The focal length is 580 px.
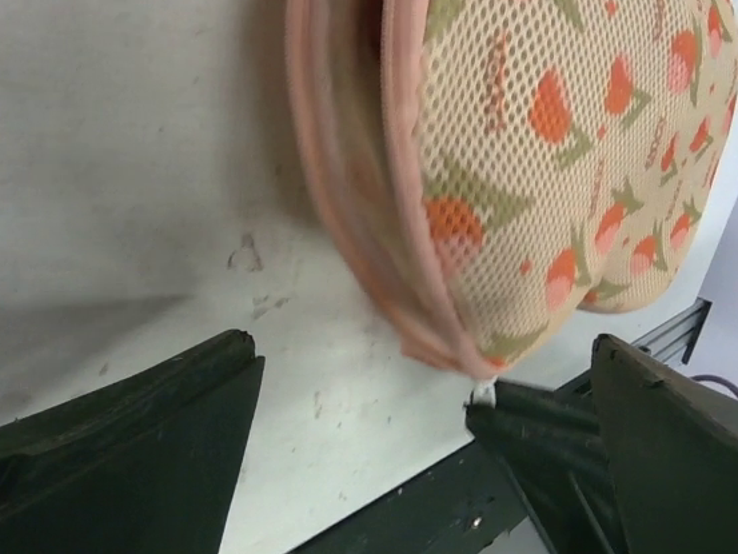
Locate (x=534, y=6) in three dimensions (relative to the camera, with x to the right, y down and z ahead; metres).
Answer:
(0.040, -0.065, 0.135)

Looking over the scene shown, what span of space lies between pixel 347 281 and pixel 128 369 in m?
0.08

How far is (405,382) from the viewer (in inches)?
10.68

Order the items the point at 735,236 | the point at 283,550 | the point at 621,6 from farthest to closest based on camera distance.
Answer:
the point at 735,236, the point at 283,550, the point at 621,6

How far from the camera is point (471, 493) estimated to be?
14.98 inches

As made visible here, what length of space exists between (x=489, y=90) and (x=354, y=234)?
48mm

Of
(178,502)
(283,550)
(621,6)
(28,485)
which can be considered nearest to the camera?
(28,485)

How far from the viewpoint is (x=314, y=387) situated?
227 millimetres

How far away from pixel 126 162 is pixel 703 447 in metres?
0.14

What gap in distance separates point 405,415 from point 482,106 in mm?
186

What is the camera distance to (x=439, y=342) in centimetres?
16.3

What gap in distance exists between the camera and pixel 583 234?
0.602 ft

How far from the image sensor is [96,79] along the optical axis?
0.438 ft

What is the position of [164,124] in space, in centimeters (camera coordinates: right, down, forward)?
(-4.9, -3.7, 14.7)

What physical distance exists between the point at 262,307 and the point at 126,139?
69mm

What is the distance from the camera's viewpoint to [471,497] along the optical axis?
38.3cm

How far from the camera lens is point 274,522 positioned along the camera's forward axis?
0.24 meters

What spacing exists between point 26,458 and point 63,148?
0.08 m

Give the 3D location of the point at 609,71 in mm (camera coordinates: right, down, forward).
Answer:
(72, -62, 166)

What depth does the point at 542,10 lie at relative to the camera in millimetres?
138

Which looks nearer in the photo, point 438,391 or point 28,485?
point 28,485

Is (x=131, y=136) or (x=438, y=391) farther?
(x=438, y=391)

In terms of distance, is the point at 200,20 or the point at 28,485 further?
the point at 200,20
